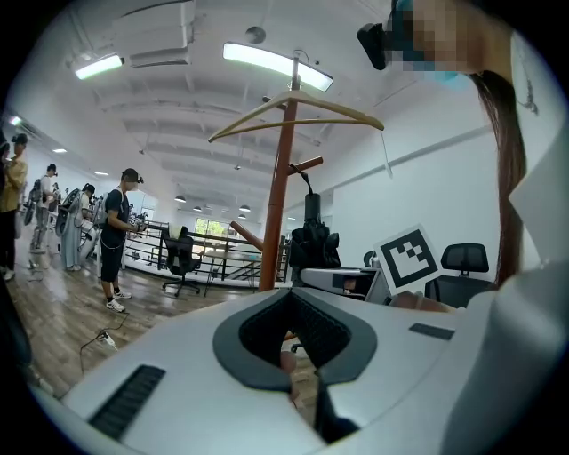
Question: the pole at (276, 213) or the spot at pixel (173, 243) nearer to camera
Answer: pole at (276, 213)

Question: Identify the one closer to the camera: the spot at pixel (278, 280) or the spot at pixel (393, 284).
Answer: spot at pixel (393, 284)

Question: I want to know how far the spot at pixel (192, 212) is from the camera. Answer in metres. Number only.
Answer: 4.50

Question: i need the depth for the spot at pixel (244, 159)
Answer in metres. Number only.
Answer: 3.79

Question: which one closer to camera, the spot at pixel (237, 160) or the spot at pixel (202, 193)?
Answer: spot at pixel (237, 160)

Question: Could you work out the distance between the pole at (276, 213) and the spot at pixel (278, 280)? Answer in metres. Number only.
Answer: 3.08

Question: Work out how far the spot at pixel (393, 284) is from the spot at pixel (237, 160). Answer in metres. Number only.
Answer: 4.46

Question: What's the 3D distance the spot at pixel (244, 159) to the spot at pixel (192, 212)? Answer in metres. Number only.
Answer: 2.85

